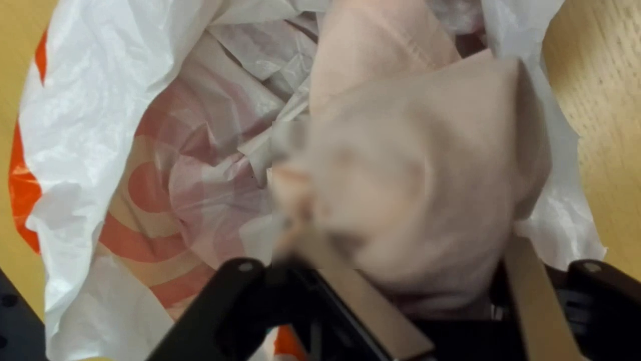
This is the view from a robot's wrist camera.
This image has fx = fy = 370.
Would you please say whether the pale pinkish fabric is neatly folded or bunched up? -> The pale pinkish fabric is bunched up.
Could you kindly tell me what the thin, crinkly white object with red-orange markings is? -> It is a plastic bag.
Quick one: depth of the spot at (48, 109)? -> 18.2 cm
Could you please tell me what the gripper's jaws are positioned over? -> The gripper's jaws are over a pale pink cloth and the open mouth of a plastic bag.
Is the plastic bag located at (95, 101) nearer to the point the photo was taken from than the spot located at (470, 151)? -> no
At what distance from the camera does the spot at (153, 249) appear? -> 26.8 cm
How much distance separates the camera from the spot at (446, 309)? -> 11.1 cm
